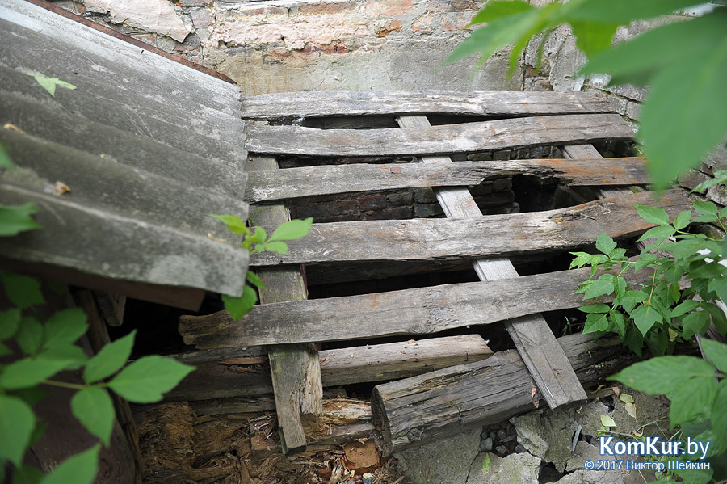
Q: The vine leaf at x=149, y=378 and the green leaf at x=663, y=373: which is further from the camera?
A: green leaf
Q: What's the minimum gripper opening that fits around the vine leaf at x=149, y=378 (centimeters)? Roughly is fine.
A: 5
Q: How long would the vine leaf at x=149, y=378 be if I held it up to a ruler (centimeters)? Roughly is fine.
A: 9
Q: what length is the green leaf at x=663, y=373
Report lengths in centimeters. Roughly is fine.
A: 12
